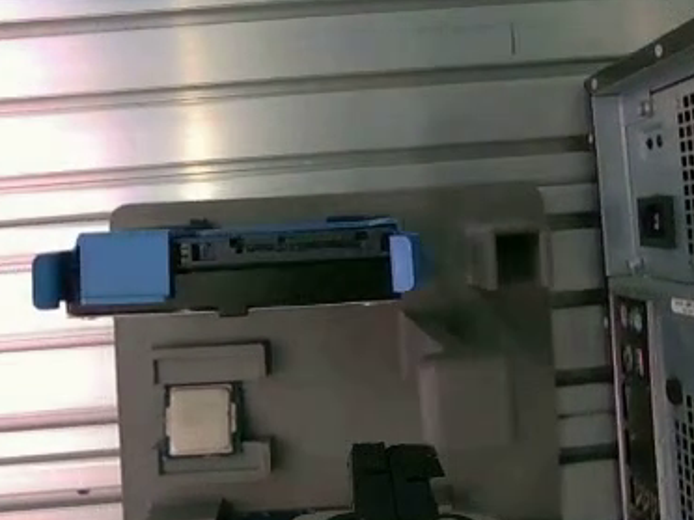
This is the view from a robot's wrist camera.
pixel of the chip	(196, 418)
